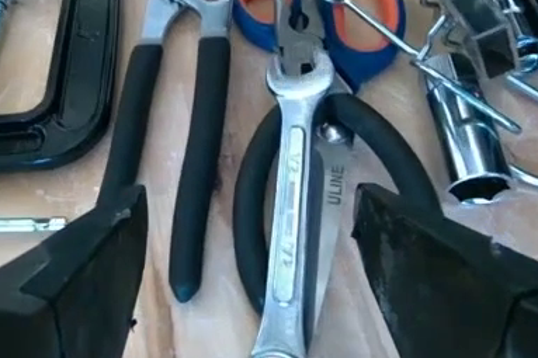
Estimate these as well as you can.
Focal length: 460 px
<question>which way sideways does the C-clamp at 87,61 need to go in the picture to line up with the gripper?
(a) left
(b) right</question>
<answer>(b) right</answer>
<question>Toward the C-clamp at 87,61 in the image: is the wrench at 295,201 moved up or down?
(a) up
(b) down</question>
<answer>(a) up</answer>
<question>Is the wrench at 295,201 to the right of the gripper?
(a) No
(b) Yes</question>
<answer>(b) Yes</answer>
